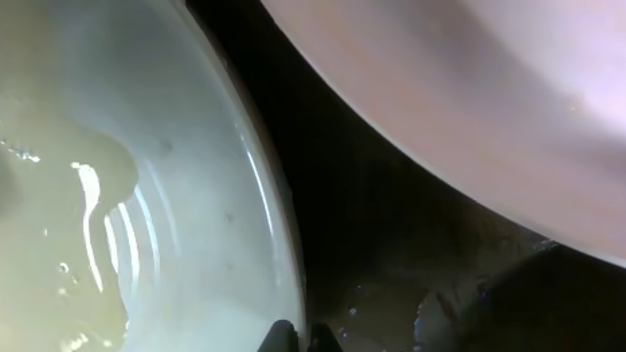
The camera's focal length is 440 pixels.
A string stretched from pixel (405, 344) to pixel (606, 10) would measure 8 centimetres.
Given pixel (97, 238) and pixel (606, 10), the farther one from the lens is pixel (97, 238).
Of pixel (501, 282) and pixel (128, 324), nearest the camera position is pixel (501, 282).
